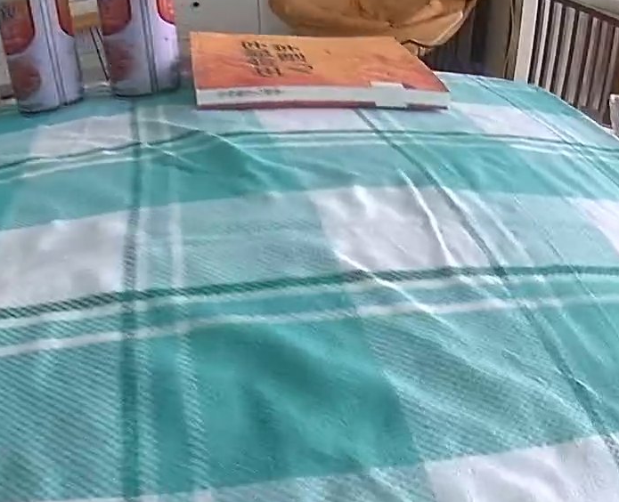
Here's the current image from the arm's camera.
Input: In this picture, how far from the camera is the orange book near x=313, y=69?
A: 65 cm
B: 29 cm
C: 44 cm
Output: C
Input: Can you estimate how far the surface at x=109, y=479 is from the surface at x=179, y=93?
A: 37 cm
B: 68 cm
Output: A
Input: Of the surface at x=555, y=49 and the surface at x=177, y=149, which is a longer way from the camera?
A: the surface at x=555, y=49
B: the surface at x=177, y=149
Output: A
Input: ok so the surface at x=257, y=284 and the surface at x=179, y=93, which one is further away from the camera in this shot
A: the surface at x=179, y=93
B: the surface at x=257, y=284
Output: A
